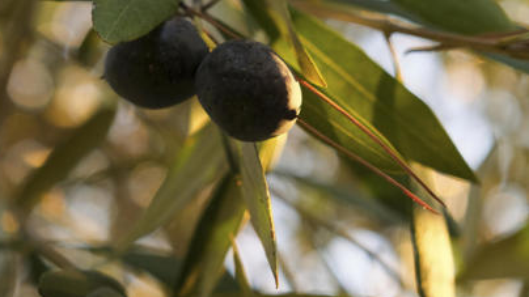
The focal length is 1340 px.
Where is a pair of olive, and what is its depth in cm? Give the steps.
Pixel: (207, 75)
Edges: (108, 54), (299, 104)
Apparent span = sqrt((299 - 108)^2 + (104 - 54)^2) = 197 px
Actual span: about 3.4 cm
Distance = focal length * actual span / apparent span = 1340 * 3.4 / 197 = 23.1 cm
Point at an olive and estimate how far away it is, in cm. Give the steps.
Pixel: (248, 90)
Edges: (207, 55), (290, 126)
Apparent span = sqrt((290 - 207)^2 + (126 - 55)^2) = 109 px
Actual span: about 1.8 cm
Distance = focal length * actual span / apparent span = 1340 * 1.8 / 109 = 22.1 cm
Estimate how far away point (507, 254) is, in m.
0.36
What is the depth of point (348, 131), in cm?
23.9
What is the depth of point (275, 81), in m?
0.22
